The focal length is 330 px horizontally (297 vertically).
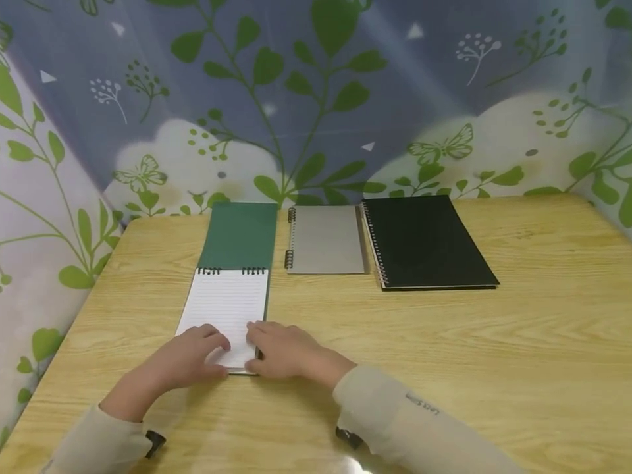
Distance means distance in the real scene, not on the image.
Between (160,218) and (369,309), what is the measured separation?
53.4cm

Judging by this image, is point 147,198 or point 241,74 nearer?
point 241,74

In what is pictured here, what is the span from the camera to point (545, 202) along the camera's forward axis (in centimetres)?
75.4

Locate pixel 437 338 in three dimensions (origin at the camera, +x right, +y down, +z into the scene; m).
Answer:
(0.177, 0.167, 0.516)

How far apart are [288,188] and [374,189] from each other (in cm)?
18.5

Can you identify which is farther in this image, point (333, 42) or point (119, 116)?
point (119, 116)

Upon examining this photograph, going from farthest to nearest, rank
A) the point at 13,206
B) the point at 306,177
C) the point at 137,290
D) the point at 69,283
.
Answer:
the point at 306,177, the point at 137,290, the point at 69,283, the point at 13,206

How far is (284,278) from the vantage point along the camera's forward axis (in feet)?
1.969

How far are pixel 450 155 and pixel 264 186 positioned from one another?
368 millimetres

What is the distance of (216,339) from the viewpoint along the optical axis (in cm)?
45.9

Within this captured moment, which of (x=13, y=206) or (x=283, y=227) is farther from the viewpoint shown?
(x=283, y=227)

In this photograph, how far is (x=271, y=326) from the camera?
0.473 m

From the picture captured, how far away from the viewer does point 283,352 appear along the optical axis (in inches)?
16.24

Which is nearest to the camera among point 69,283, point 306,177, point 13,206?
point 13,206

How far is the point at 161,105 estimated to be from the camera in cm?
56.4

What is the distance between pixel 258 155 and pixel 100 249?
385 mm

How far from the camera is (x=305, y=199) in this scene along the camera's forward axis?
74.9 centimetres

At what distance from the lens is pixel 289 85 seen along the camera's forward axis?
1.769ft

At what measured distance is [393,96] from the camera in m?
0.571

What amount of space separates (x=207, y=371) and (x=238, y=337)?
0.094 metres

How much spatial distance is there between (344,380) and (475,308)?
29.1cm

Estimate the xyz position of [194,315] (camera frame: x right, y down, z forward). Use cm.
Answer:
(-20.7, 14.8, 54.6)

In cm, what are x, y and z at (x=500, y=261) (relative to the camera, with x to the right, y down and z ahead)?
(31.9, 4.8, 62.4)
